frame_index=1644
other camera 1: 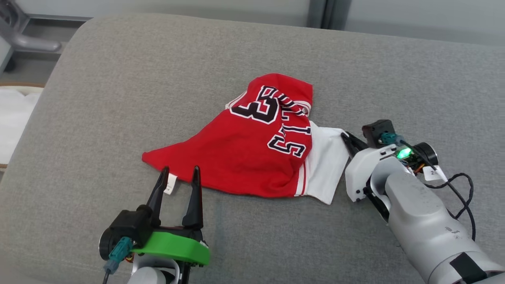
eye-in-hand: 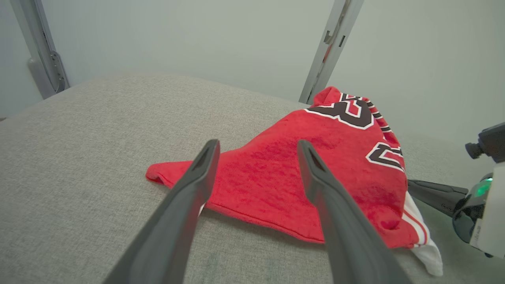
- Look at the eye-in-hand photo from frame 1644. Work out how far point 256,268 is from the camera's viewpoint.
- Looking through the camera, point 256,268 is about 16.0cm away.
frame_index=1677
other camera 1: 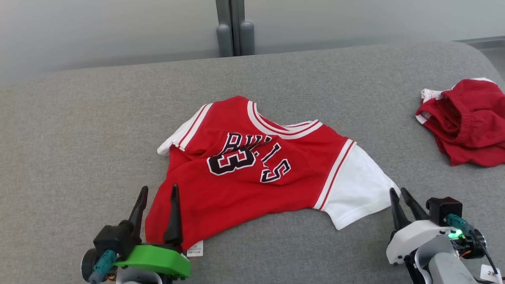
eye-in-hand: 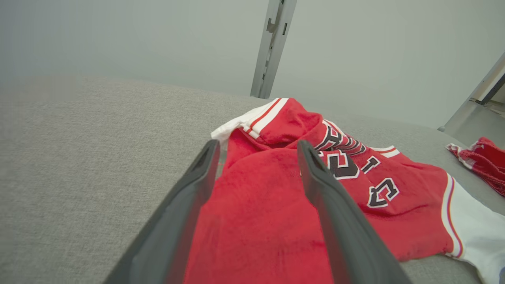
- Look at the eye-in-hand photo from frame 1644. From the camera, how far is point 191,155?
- The estimated depth of point 191,155 from the camera is 23.8cm.
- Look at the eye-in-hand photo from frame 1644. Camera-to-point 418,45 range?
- The z-distance from the camera to point 418,45 is 60.1cm.
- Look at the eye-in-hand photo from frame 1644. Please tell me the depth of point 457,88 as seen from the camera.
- The camera sees point 457,88 at a depth of 66.3cm.
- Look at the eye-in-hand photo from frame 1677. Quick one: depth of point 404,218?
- The camera is separated from point 404,218 by 21.7cm.
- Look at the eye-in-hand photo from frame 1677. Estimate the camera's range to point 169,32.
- From where the picture was taken, point 169,32 is about 57.6cm away.
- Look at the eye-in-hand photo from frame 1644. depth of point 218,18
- Looking through the camera, point 218,18 is about 61.2cm away.
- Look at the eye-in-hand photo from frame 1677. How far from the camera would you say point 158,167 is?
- Point 158,167 appears at a camera distance of 20.8cm.
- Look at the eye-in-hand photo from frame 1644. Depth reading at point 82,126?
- From where the picture was taken, point 82,126 is about 24.5cm away.
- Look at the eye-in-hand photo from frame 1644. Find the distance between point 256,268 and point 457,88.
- The vector from point 256,268 to point 457,88 has a length of 94.7cm.
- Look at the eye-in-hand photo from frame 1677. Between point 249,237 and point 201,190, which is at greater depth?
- Ranking point 249,237 and point 201,190 by depth, the farther comes out as point 249,237.
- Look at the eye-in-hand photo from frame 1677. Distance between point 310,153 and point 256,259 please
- The segment joining point 310,153 and point 256,259 has a length of 11.5cm.
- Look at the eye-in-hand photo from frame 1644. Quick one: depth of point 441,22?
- Measured from the camera, point 441,22 is 55.6cm away.
